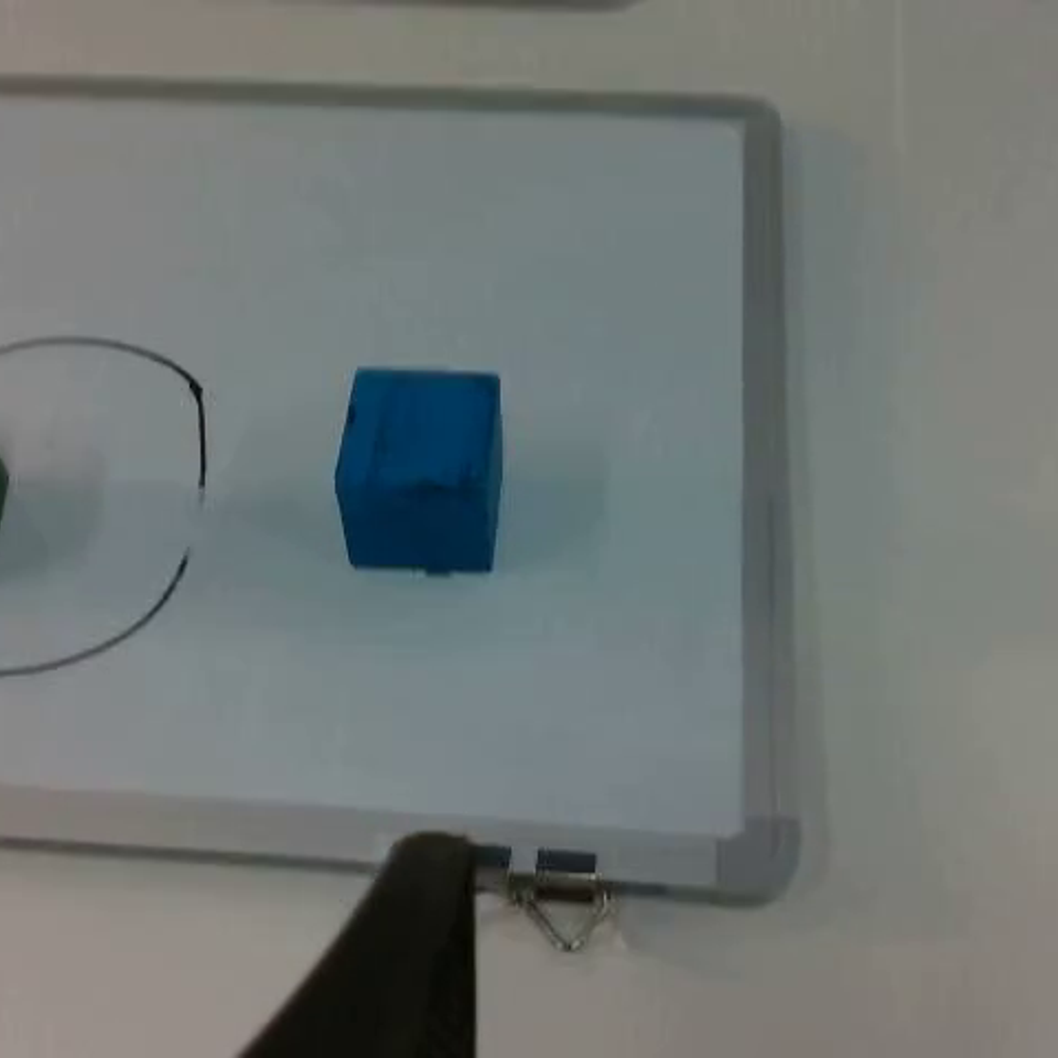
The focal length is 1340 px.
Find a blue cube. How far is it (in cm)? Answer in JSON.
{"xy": [417, 470], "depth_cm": 41.6}
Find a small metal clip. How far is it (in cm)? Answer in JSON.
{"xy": [558, 904], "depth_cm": 38.7}
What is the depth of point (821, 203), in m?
0.57
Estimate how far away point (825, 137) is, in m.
0.60
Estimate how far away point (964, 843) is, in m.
0.40
